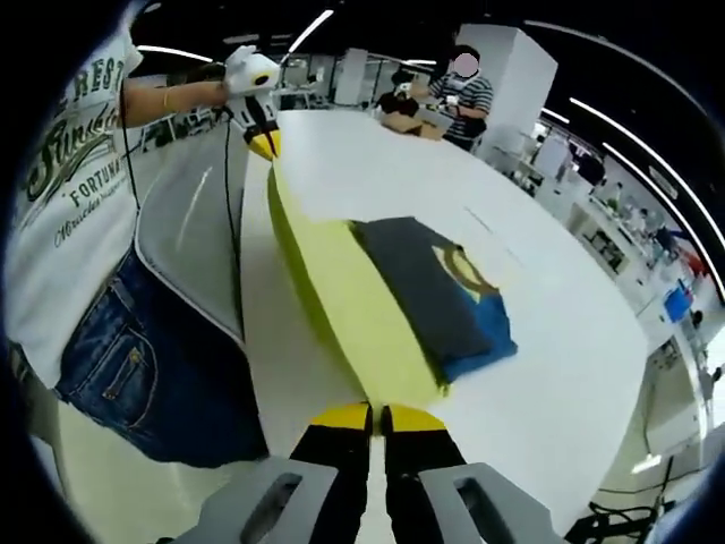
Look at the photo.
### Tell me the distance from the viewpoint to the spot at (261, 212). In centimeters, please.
About 42.5 cm.

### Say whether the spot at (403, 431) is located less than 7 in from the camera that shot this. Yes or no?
Yes.

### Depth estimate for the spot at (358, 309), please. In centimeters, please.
About 30.7 cm.

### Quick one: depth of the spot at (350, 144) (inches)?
About 31.9 in.

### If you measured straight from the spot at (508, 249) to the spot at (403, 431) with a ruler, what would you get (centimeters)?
About 55.8 cm.

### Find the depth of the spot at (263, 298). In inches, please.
About 11.8 in.

